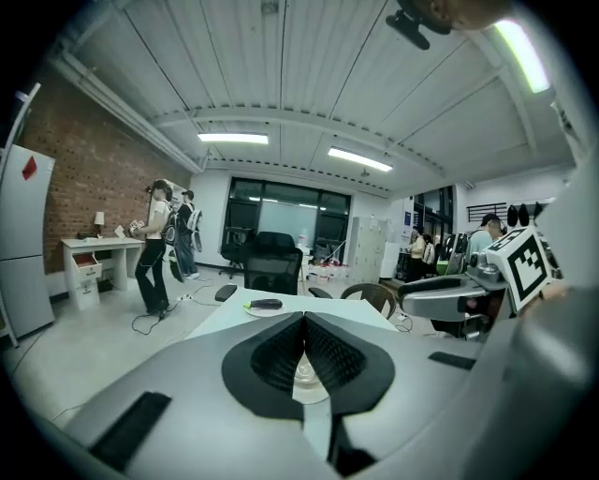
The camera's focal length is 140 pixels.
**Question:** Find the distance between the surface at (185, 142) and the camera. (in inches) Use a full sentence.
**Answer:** The distance from the camera to the surface at (185, 142) is 90.4 in.

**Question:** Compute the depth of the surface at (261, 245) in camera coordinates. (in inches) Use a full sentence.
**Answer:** The surface at (261, 245) is at a depth of 44.2 in.

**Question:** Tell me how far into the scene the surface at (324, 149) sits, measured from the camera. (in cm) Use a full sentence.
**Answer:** Measured from the camera, the surface at (324, 149) is 258.3 cm away.

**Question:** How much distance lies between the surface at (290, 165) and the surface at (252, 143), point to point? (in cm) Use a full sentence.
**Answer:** The real-world distance between the surface at (290, 165) and the surface at (252, 143) is approximately 116.1 cm.

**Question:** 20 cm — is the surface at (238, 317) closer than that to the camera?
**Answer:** Nope

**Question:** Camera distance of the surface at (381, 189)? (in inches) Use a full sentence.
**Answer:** Seen from the camera, the surface at (381, 189) lies at a depth of 153.9 in.

